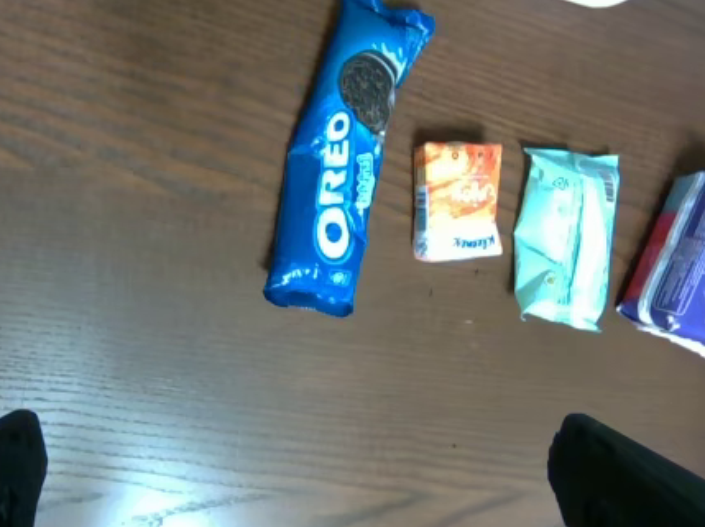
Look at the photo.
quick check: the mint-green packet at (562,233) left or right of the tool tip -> right
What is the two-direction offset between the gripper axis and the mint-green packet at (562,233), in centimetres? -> 18.1 centimetres right / 7.4 centimetres down
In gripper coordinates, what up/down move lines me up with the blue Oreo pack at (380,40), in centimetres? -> 4.8 centimetres up
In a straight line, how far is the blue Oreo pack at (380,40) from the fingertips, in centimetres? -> 27.0 centimetres
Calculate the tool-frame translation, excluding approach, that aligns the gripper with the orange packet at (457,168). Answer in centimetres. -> 10.0 centimetres right / 2.5 centimetres down
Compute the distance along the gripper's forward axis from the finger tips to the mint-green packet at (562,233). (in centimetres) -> 25.9 centimetres
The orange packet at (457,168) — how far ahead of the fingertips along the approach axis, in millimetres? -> 250 millimetres
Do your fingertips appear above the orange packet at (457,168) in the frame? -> no
